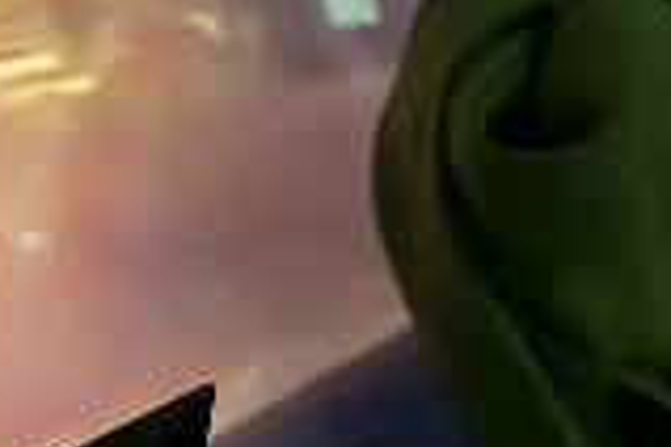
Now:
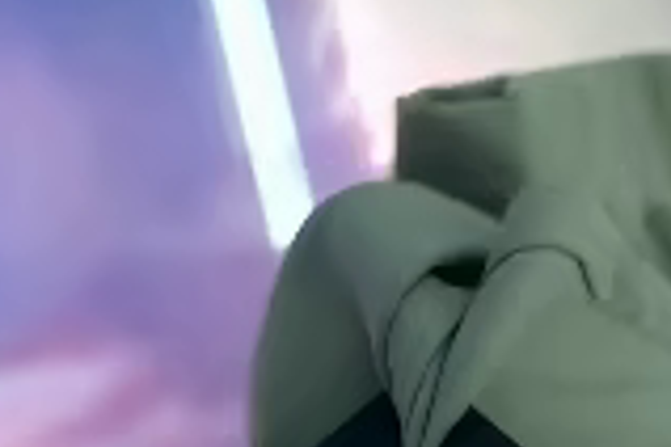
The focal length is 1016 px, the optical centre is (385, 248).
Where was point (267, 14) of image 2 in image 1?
out of view
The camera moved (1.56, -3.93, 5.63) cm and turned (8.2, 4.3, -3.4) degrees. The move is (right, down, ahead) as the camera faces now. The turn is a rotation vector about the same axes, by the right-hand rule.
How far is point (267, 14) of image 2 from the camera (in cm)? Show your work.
In image 1: out of view, so can't triangulate
Estimated depth: about 24.5 cm
